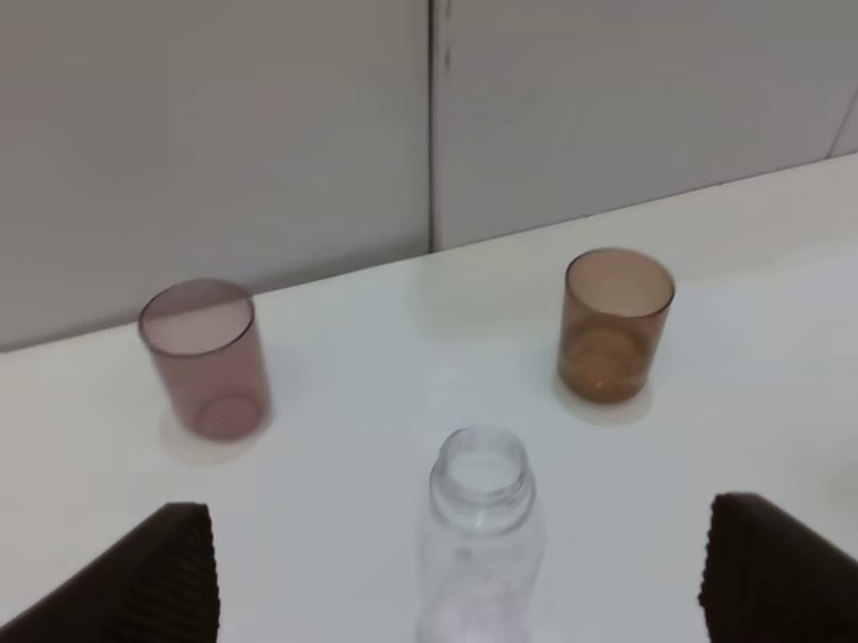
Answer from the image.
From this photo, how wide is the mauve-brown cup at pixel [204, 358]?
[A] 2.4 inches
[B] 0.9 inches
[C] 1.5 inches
[A] 2.4 inches
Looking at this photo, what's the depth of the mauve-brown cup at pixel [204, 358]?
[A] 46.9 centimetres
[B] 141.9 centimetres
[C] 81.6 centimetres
[A] 46.9 centimetres
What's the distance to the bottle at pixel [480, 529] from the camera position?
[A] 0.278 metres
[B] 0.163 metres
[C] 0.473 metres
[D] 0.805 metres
[C] 0.473 metres
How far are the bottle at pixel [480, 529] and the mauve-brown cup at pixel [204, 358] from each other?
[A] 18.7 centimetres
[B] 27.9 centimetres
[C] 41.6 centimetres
[A] 18.7 centimetres
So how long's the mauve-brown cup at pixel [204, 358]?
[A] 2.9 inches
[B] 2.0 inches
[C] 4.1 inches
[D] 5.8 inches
[C] 4.1 inches
